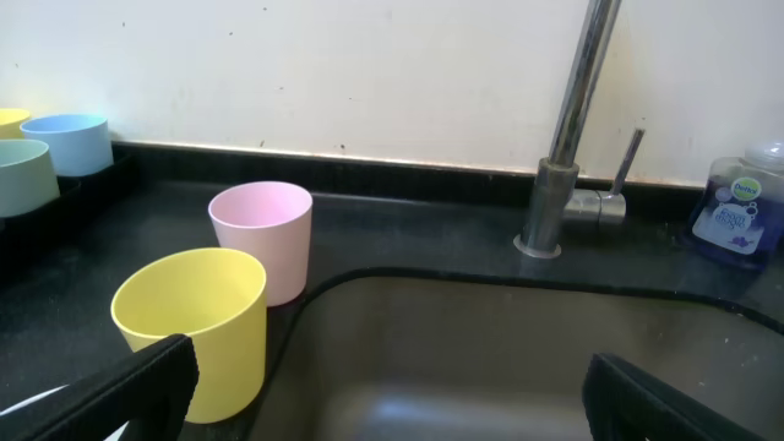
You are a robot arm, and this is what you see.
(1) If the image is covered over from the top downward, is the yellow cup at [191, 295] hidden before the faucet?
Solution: no
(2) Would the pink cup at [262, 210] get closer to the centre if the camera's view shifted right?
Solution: no
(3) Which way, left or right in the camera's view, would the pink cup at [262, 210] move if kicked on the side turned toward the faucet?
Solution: left
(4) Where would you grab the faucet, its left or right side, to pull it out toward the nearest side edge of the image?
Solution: right
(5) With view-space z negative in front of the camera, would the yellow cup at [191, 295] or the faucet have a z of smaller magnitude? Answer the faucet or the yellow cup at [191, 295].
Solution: the yellow cup
